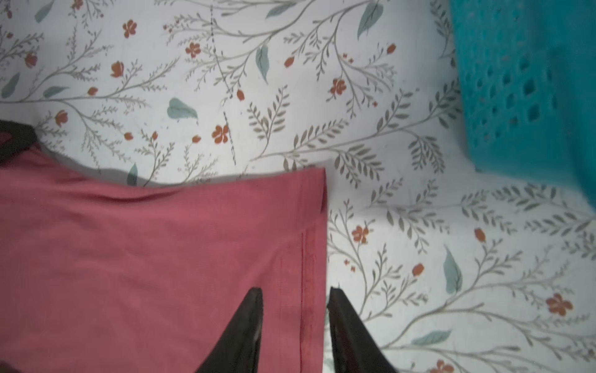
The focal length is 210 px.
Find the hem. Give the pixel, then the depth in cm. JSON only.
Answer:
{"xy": [311, 258], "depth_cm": 16.8}

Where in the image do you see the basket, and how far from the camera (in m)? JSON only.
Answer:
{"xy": [522, 81], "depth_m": 0.092}

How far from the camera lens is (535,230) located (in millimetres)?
148

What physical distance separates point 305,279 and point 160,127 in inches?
7.15

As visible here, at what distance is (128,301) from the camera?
0.605 ft

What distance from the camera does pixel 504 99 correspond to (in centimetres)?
10.6

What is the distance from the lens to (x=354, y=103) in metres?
0.171

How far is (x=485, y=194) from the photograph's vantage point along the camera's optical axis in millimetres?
154

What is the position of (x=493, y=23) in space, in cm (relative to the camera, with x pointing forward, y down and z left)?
(10.9, -7.8, -10.4)

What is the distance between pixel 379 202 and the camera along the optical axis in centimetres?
16.4

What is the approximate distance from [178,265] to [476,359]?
9.40 inches

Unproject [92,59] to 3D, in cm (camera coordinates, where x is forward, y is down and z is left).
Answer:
(20.8, -11.4, 20.4)

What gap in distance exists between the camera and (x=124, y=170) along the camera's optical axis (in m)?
0.195

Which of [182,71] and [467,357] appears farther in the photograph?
[182,71]

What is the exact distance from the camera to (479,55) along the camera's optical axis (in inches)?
4.93

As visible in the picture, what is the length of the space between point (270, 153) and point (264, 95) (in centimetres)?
4.8

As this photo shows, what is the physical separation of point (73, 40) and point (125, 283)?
23.4 centimetres

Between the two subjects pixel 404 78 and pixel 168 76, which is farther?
pixel 168 76
